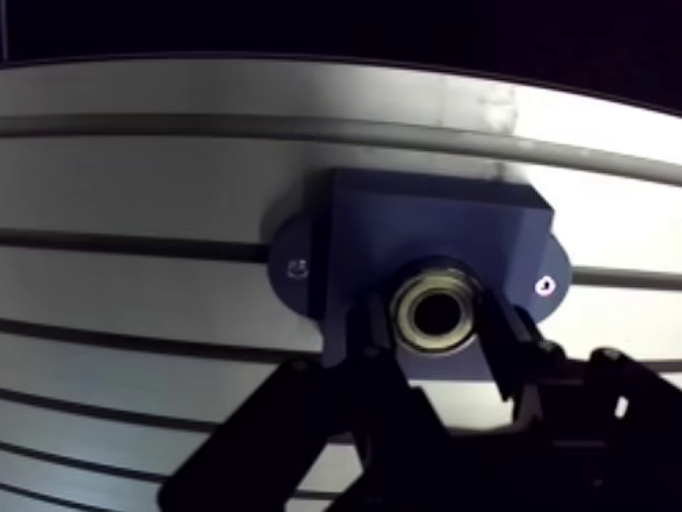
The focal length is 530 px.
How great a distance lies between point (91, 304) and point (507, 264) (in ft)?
0.569

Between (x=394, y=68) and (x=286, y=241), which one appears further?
(x=286, y=241)

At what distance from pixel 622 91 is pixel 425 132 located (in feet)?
0.281

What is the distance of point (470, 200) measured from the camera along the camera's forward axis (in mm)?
165

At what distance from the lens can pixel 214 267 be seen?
0.671ft

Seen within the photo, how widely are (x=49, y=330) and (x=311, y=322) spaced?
0.431 feet

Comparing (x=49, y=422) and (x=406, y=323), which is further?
(x=49, y=422)

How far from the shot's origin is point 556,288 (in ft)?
0.640

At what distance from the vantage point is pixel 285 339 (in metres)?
0.220

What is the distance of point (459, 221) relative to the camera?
6.61 inches

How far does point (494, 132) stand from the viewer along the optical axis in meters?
0.178

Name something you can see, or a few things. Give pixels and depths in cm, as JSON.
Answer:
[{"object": "bearing", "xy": [437, 309], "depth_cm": 17.6}, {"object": "housing", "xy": [362, 237], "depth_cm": 17.1}]

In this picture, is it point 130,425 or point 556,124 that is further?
point 130,425

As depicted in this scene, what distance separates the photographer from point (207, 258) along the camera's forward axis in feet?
0.670

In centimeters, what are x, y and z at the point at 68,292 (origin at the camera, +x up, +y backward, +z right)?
(-1.6, -21.1, -12.1)

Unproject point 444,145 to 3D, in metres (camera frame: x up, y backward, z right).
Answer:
(0.040, -0.185, 0.037)

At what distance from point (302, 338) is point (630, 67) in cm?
17.9

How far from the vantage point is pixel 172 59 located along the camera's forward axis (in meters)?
0.167
